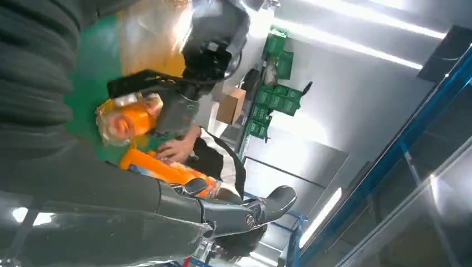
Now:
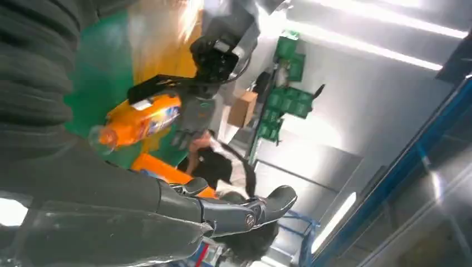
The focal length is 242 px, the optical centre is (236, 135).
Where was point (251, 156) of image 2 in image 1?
[240, 152]
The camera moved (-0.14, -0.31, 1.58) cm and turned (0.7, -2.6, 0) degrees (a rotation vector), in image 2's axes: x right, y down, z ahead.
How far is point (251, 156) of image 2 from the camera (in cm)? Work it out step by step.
Same point in image 1: (240, 152)
Lens distortion: small
With the camera's turn undone = (240, 152) rotated by (-0.7, 2.6, 0) degrees = (251, 155)
Shift in y = 155 - 156 = -1 px, too small to triangulate
Depth ≈ 384.6 cm
